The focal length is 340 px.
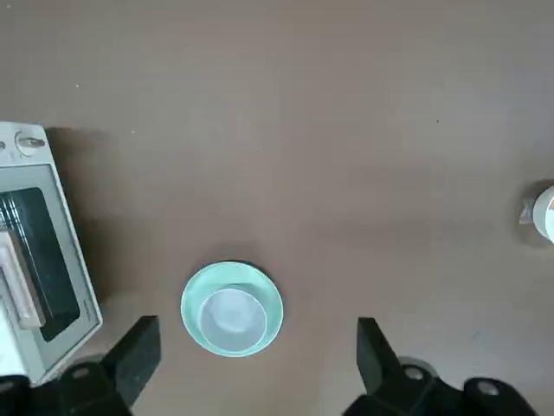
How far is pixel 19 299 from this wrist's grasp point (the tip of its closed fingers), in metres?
0.432

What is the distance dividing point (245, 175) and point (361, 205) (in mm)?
205

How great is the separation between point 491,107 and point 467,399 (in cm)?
57.3

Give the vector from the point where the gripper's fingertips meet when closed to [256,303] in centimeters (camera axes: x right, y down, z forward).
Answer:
(-3.1, 11.3, 44.9)

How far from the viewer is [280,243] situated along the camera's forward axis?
59.5 centimetres

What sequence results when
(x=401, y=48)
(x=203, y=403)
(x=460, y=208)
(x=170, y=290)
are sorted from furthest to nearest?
(x=203, y=403) > (x=170, y=290) > (x=460, y=208) > (x=401, y=48)

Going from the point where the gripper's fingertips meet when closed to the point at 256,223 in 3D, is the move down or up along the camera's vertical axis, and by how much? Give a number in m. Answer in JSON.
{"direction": "up", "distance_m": 0.033}

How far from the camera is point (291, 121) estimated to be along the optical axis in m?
0.554

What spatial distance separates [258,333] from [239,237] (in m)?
0.180

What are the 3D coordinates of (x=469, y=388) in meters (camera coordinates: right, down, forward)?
(0.052, 0.048, 0.091)

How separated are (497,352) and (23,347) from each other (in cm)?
76.5

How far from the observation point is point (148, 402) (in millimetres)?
674

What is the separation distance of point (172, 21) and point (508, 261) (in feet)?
2.276

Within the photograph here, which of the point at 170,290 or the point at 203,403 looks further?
the point at 203,403

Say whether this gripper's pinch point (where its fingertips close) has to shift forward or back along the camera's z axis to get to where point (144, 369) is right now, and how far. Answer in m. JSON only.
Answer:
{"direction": "back", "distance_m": 0.031}

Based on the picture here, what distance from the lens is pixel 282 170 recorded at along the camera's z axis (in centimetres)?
57.0

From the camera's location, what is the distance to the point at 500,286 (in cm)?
59.1

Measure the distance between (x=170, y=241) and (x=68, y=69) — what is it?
13.08 inches

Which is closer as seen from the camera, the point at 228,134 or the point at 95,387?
the point at 95,387

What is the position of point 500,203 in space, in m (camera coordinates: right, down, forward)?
(0.376, -0.016, 0.563)

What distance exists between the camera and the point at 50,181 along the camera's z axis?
0.537m

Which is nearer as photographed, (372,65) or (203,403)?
(372,65)

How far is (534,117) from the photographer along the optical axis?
534 millimetres

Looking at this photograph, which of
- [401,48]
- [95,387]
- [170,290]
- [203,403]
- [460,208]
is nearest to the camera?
[95,387]

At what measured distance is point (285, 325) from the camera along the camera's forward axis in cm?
62.6

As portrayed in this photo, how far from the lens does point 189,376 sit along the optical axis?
0.657 meters

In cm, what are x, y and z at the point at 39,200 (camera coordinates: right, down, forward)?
(-36.6, -1.9, 50.9)
